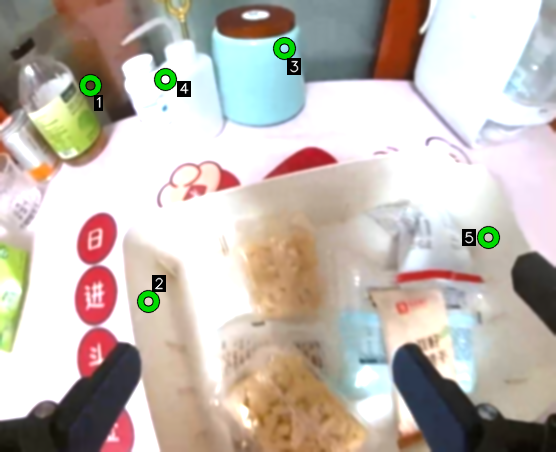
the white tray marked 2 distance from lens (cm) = 19
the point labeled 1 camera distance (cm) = 34
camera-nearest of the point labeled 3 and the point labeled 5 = point labeled 5
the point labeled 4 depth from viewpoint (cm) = 27
